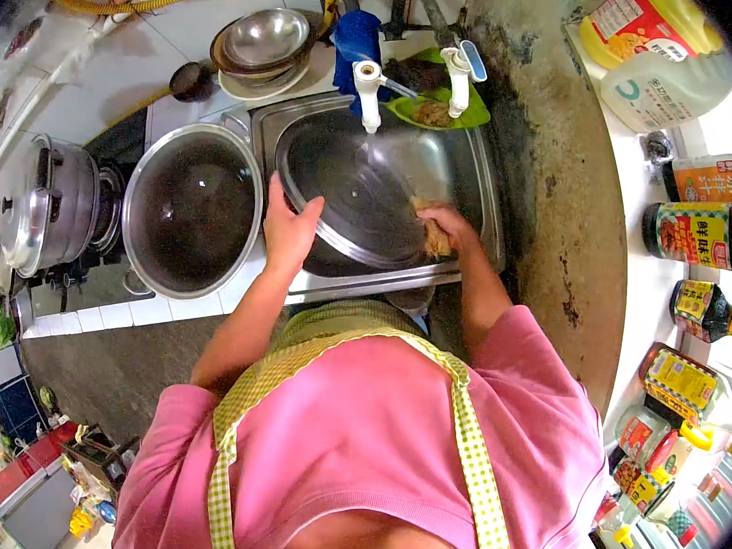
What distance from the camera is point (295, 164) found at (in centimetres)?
46.8

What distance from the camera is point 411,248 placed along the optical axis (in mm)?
505

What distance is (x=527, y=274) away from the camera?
500 mm

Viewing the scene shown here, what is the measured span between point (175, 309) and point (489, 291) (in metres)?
0.67

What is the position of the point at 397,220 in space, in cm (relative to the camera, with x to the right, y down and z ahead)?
(5.6, -9.5, 50.4)

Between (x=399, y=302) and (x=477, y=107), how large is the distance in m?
0.71

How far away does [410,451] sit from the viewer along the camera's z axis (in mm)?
166

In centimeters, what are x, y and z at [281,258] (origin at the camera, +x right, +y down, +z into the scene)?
(-10.1, -2.0, 33.6)

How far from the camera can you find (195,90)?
1.507 feet

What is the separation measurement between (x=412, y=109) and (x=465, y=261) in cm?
32.8

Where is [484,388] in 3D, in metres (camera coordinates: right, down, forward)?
(0.093, 0.087, 0.197)

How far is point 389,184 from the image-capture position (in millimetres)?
541

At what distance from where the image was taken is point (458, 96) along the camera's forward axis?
28.8cm

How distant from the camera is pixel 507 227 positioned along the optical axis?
53.5cm

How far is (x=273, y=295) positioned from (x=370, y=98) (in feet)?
0.90

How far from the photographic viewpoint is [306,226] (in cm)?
34.5
